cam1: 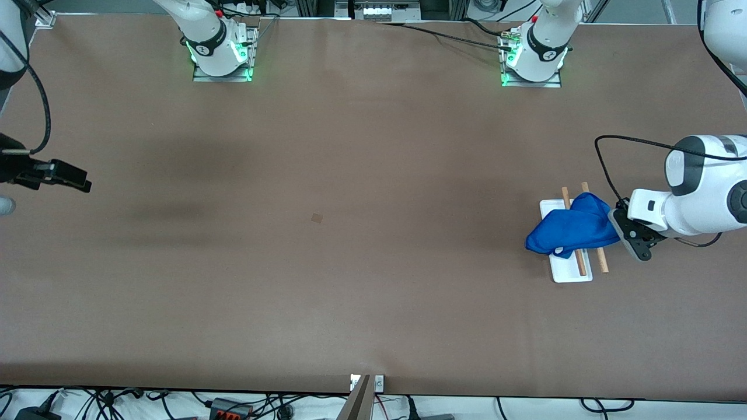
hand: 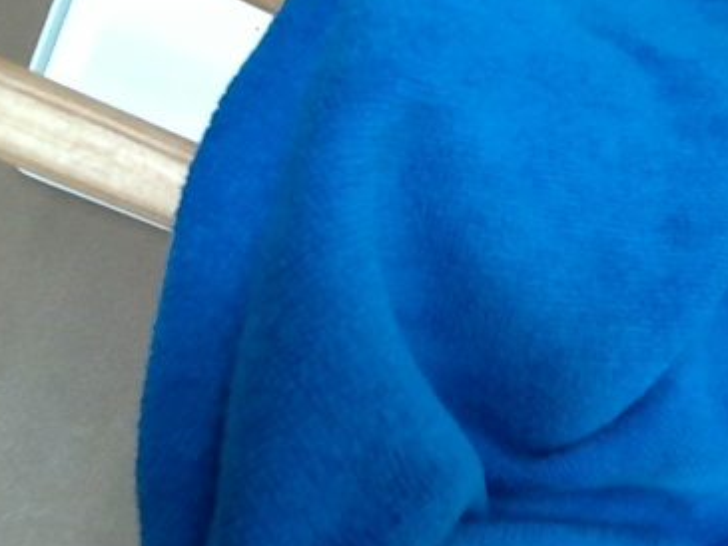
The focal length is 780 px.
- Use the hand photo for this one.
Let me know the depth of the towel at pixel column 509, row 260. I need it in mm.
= 129
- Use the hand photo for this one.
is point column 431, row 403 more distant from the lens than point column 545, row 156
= No
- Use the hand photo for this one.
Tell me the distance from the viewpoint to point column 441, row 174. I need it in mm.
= 127
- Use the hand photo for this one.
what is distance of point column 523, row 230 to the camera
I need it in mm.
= 131
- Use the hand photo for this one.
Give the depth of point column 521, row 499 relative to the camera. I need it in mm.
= 138
